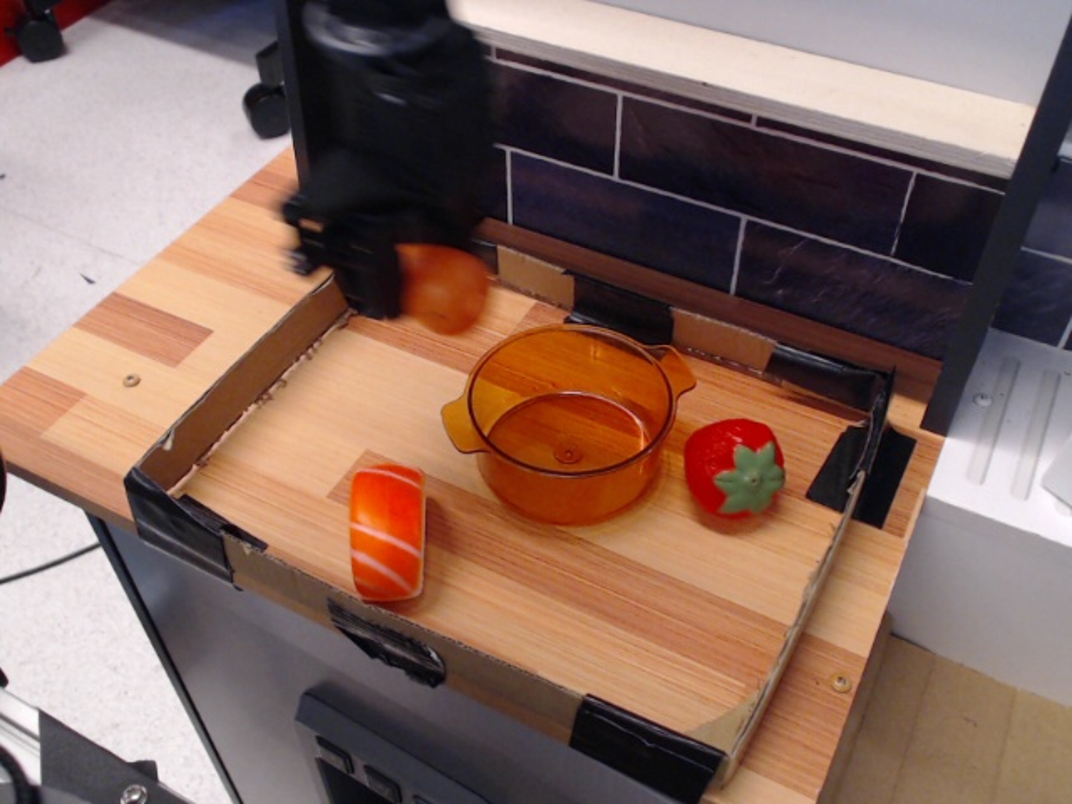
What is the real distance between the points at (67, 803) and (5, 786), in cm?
1.8
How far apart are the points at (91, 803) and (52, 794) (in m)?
0.011
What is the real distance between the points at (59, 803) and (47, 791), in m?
0.005
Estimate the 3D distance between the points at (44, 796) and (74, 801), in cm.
0.8
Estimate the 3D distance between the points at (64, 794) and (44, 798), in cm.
0.5
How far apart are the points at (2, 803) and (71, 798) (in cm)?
1.7
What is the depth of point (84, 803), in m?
0.255
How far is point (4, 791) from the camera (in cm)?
25.8
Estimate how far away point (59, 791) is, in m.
0.258
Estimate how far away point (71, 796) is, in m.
0.257
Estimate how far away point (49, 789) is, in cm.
25.8
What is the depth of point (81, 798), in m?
0.256
